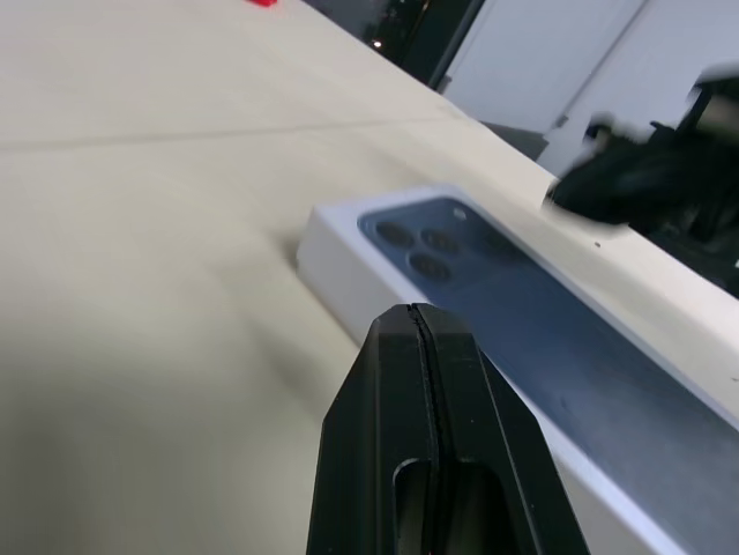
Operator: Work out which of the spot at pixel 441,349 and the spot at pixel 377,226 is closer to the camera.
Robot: The spot at pixel 441,349
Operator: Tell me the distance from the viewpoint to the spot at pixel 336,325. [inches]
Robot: Around 7.0 inches
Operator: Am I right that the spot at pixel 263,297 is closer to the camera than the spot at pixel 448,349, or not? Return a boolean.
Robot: False
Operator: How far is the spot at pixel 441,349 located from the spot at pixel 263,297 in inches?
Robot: Around 4.5 inches
